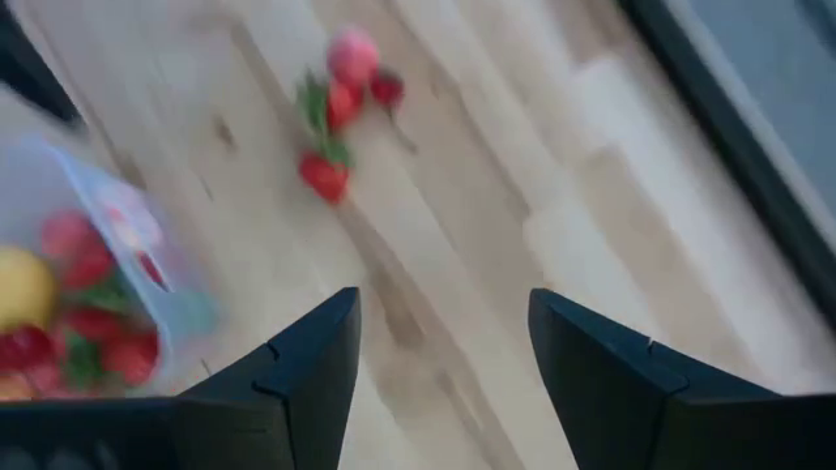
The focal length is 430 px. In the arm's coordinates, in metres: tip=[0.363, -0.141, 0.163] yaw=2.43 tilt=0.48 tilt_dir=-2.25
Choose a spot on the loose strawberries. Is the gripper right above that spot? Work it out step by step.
Loose strawberries: pixel (324, 178)
Spot straight below the gripper: (437, 293)
Gap right in the picture ≈ -0.068 m
Gap up in the picture ≈ 0.070 m
Picture right, in the arm's axes = (cos(yaw), sin(yaw)) = (cos(2.43), sin(2.43)) = (-0.757, 0.653)
Picture up, in the arm's axes = (-sin(yaw), cos(yaw)) = (-0.653, -0.757)
Move = gap right × picture right + gap up × picture up = -0.068 × (-0.757, 0.653) + 0.070 × (-0.653, -0.757) = (0.006, -0.097) m
New position = tip + move = (0.363, -0.141) + (0.006, -0.097) = (0.369, -0.238) m
Length of the move = √(0.006² + (-0.097)²) = 0.097 m
Lined up (within 0.02 m)? 0.097 ≥ 0.02, so no
